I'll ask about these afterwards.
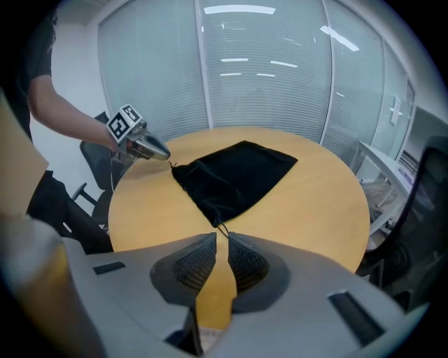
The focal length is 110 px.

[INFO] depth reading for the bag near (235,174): 269 mm.
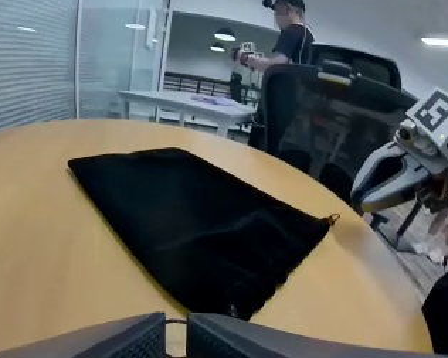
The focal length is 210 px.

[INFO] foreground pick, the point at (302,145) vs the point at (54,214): The point at (54,214).
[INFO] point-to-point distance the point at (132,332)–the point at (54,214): 206 mm.
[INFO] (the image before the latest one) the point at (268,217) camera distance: 177 mm.
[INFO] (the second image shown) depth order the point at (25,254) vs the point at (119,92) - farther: The point at (119,92).
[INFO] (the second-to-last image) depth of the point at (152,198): 232 mm.
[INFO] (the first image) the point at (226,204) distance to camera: 195 mm.
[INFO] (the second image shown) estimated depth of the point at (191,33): 4115 mm.
